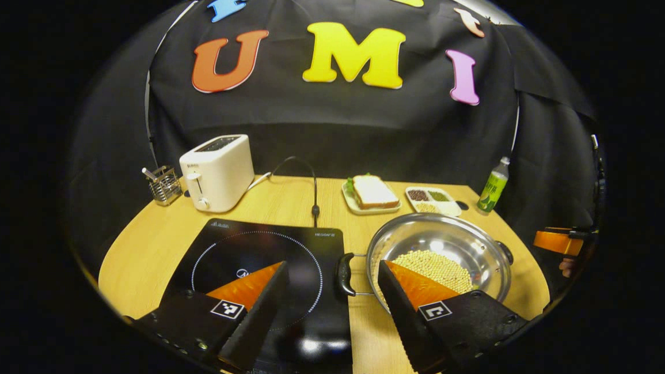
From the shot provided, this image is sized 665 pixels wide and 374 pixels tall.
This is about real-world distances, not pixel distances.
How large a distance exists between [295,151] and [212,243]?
18.23 inches

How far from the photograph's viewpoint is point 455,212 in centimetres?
40.6

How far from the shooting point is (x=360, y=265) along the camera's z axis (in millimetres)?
277

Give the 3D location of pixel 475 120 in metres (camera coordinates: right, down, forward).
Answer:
(0.584, -0.314, 0.538)

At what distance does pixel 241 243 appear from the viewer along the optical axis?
253 millimetres

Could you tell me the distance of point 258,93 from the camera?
529mm

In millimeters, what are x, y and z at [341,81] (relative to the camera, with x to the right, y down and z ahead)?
(25, -400, 523)

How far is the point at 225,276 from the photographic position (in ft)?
0.622

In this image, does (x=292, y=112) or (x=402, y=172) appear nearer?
(x=292, y=112)

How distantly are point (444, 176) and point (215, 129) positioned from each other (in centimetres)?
93.1

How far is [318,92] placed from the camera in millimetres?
543

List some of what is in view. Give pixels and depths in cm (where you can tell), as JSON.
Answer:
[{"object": "counter", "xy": [145, 253]}, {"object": "induction cooktop", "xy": [261, 265]}, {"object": "bean-filled pot", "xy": [440, 259], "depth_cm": 27.1}]

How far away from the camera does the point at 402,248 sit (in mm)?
293

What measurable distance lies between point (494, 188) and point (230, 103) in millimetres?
896

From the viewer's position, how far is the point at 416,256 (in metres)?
0.278

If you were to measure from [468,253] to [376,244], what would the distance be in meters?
0.205

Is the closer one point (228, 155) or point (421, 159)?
point (228, 155)

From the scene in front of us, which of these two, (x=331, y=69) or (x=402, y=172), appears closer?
(x=331, y=69)
